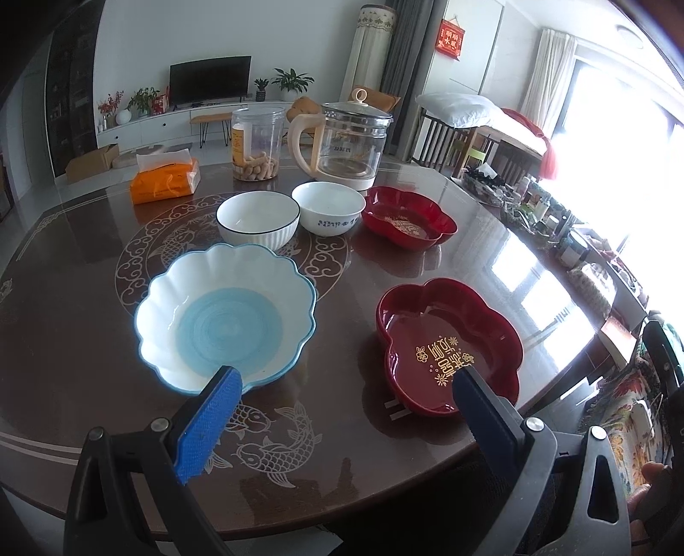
<question>Which has more distance from the camera: the spot at (315, 385) or the spot at (505, 221)?</question>
<answer>The spot at (505, 221).</answer>
<question>Distance of the spot at (288, 170) from the lens? I need it in centimeters.</question>
<answer>56.2 cm.</answer>
<question>The spot at (529, 384) is how far from the camera? I need it in centimeters.</question>
<answer>27.2 cm.</answer>
<question>If you stretched a string from the spot at (216, 84) straight to the spot at (529, 384), how long would it be? I need it in centimeters.</question>
<answer>308.1 cm.</answer>
<question>How far are the spot at (315, 385) and the spot at (247, 285) from each other? I need it in centimeters.</question>
<answer>13.5 cm.</answer>
<question>How far from the camera would you say the spot at (506, 135) is? I need it in centimeters.</question>
<answer>158.9 cm.</answer>
<question>Which one is deeper in the image, the spot at (247, 285) or the spot at (216, 84)?</question>
<answer>The spot at (216, 84).</answer>
